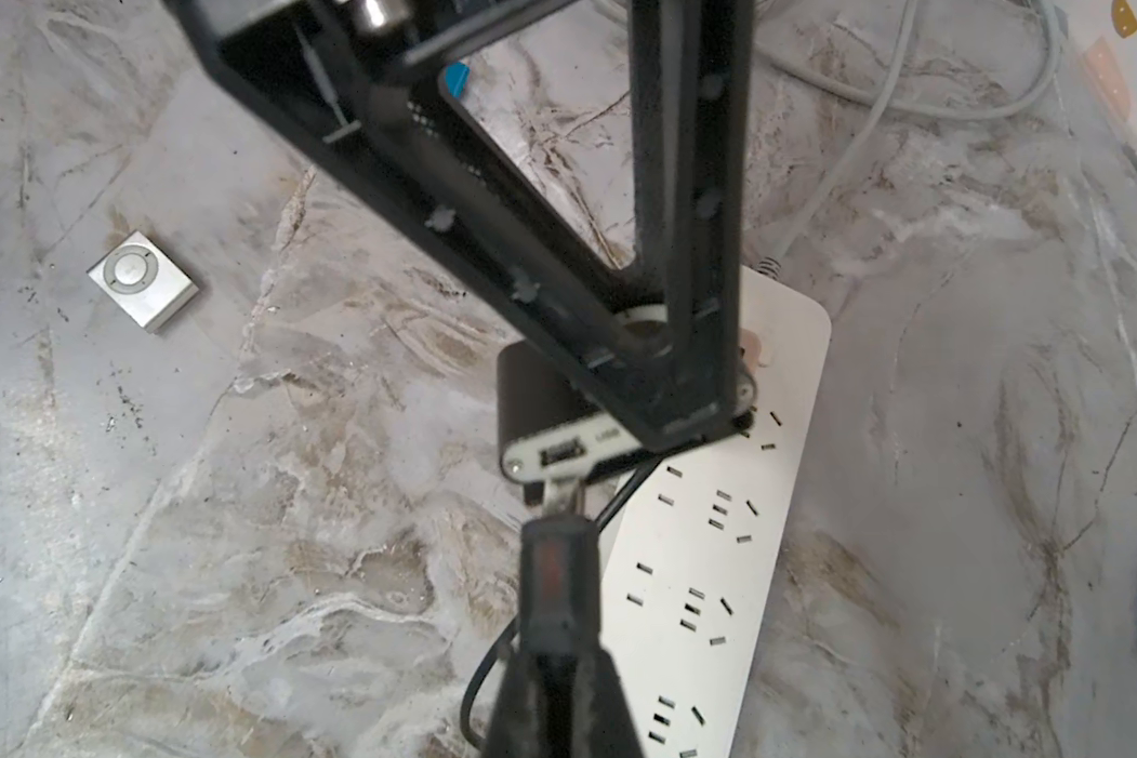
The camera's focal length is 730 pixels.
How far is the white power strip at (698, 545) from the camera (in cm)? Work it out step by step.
Real span ~ 7.8 cm
Opposite edges: (610, 524), (776, 565)
Span in the image = sqrt((776 - 610)**2 + (565 - 524)**2) = 171 px
Depth = focal length * real span / span in the image = 730 * 7.8 / 171 = 33.3 cm
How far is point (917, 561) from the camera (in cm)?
37.0
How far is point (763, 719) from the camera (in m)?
0.332
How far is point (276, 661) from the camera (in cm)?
30.6
